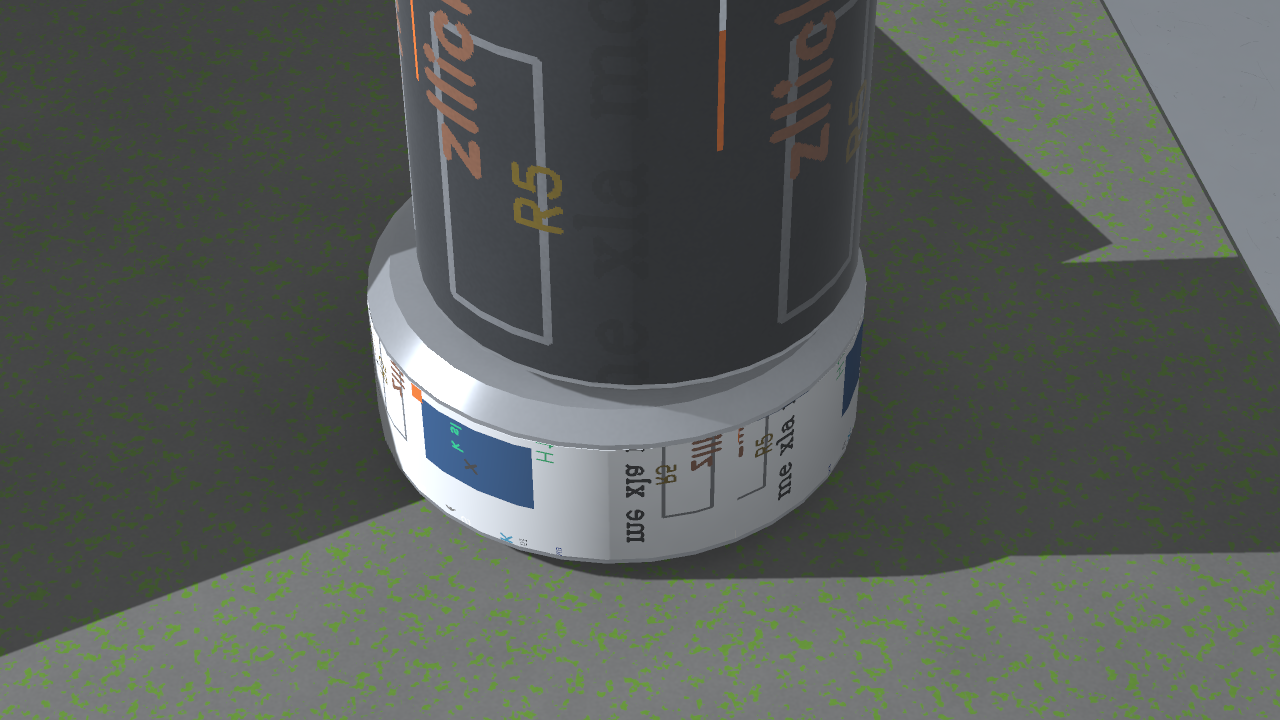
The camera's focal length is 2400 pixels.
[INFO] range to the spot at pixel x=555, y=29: 0.332 m.
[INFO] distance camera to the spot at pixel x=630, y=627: 0.390 m.
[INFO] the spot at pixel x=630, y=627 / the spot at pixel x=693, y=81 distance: 0.099 m.
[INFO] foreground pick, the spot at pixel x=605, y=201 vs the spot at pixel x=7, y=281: The spot at pixel x=605, y=201.
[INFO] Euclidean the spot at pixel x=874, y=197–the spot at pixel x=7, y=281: 0.169 m.
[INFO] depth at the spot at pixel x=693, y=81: 0.337 m.
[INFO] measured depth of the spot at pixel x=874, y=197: 0.474 m.
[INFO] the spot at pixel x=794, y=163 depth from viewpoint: 0.356 m.
